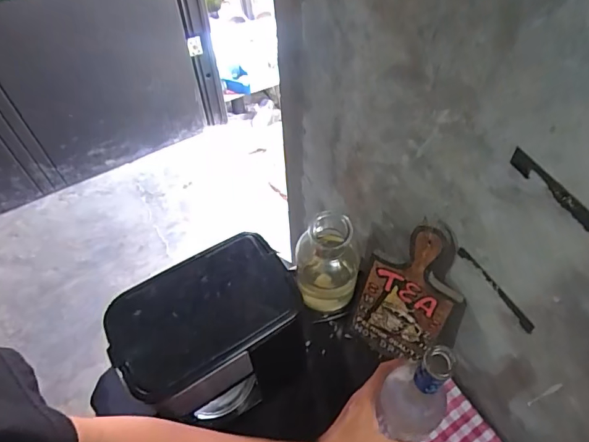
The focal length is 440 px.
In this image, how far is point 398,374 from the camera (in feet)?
1.644

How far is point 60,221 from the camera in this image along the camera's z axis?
1.755 m

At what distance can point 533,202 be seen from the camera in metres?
0.393

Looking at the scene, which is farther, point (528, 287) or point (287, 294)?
point (287, 294)

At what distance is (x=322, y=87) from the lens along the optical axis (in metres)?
0.702

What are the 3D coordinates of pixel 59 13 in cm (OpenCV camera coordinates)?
(-65.7, -59.6, 130.6)

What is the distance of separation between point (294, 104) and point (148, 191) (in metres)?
1.158

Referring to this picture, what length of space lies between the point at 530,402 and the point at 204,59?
63.26 inches

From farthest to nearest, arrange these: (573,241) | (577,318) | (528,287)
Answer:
(528,287)
(577,318)
(573,241)

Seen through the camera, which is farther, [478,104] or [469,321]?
[469,321]

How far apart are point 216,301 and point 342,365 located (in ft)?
1.002

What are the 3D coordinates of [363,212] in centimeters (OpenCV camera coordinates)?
(12.4, -1.6, 75.9)

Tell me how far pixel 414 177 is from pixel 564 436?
0.365m

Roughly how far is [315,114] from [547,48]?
0.507 m

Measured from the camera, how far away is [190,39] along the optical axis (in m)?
1.595

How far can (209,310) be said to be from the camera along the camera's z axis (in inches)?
20.33

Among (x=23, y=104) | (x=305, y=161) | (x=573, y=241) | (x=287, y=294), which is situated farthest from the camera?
(x=23, y=104)

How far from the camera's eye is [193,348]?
50.0cm

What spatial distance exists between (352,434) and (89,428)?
275 mm

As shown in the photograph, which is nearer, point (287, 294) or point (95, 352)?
point (287, 294)

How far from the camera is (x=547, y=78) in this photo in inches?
12.60

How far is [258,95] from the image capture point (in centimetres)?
264.6

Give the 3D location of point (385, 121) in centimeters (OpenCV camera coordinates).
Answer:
(12.4, -13.5, 56.9)
